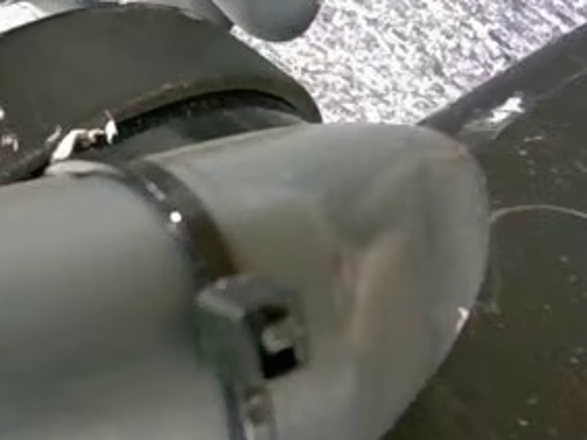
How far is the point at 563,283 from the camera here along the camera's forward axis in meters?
0.09

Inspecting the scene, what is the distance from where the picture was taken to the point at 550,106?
0.10 metres

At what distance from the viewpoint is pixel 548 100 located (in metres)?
0.11

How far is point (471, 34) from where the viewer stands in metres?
0.64

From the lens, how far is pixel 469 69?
646 mm
